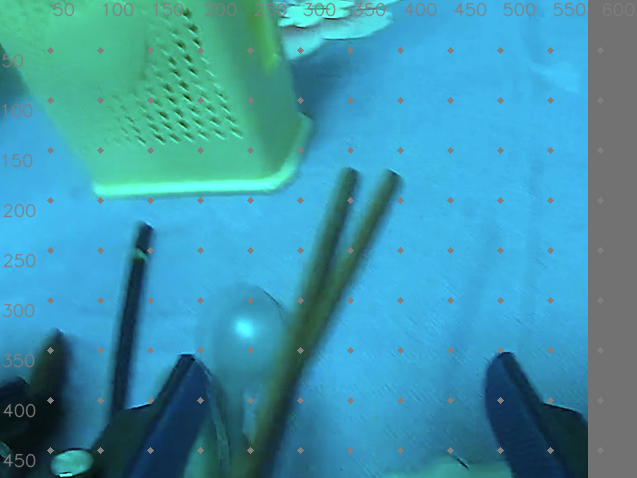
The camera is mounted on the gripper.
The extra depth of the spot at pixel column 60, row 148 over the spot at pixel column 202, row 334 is six inches.
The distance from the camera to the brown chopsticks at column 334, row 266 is eight inches.
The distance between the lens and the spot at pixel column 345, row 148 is ten inches.
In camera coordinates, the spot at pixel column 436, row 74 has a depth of eleven inches.
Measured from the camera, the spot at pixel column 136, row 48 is eight inches away.
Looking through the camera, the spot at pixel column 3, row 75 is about thirty-five inches away.
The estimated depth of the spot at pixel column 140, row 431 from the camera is three inches.
